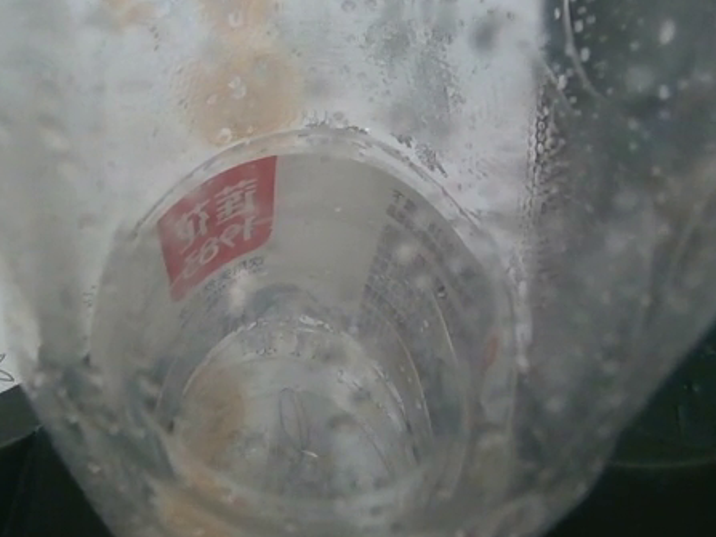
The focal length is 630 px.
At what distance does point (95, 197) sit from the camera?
0.207m

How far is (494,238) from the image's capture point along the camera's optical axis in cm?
21.8

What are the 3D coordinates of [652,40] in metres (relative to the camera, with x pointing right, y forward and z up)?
(0.116, 0.255, 0.090)

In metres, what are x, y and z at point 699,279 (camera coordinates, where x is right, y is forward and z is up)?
(0.121, 0.236, -0.004)

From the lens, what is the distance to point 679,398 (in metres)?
0.229

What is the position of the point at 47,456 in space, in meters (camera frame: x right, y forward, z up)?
(-0.037, 0.073, -0.023)

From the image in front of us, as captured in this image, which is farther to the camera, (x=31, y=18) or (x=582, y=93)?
(x=582, y=93)

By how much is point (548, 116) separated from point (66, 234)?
0.177m

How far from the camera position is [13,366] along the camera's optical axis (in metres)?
0.189

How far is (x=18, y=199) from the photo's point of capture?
0.657 feet

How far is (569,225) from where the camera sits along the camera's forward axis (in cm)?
22.7

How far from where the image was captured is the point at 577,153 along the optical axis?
0.235 metres

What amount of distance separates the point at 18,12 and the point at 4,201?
0.230 ft

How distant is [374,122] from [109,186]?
9.5cm

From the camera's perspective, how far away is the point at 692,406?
0.229 meters

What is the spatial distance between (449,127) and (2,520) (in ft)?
0.647

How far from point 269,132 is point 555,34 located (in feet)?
0.382

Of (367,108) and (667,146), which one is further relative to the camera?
(667,146)

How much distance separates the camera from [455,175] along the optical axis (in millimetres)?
229

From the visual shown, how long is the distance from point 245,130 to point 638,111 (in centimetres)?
15.0
